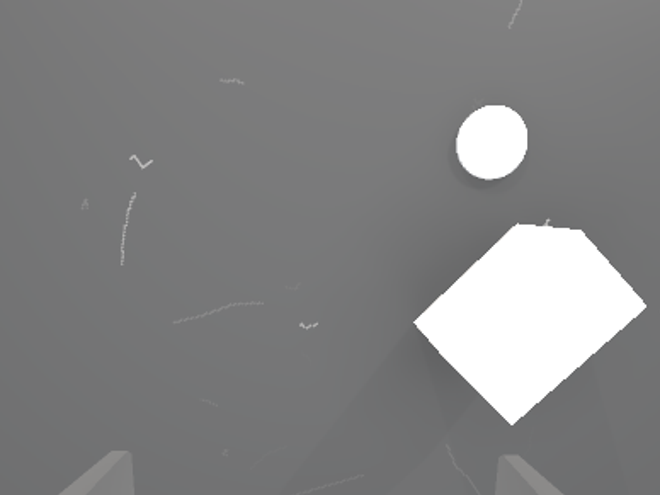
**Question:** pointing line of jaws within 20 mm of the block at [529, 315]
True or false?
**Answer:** false

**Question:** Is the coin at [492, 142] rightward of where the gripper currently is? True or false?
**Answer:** true

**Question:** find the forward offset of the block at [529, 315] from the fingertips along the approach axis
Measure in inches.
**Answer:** 1.2 in

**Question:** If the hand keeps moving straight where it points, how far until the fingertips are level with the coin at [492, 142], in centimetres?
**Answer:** 6.5 cm

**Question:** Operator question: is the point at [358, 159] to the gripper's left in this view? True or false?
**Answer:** false

